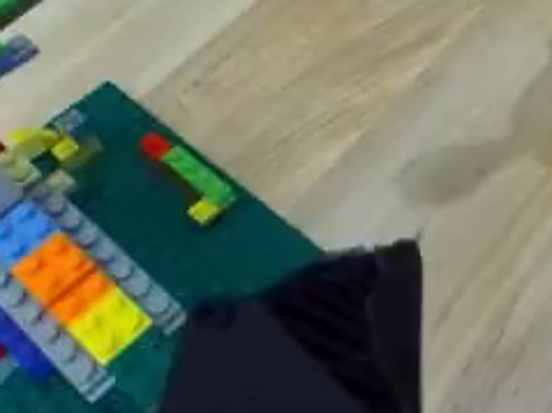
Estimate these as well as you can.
<question>How far is the point at column 407, row 1 from me, looking through this camera? (Unit: centimeters) Return JSON.</question>
<answer>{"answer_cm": 37.2}</answer>
<question>Give me the depth of the point at column 206, row 137. (Unit: centimeters) Return JSON.</question>
<answer>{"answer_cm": 35.0}</answer>
<question>Under 10 centimetres from the camera, the point at column 423, row 384? Return JSON.</question>
<answer>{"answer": false}</answer>
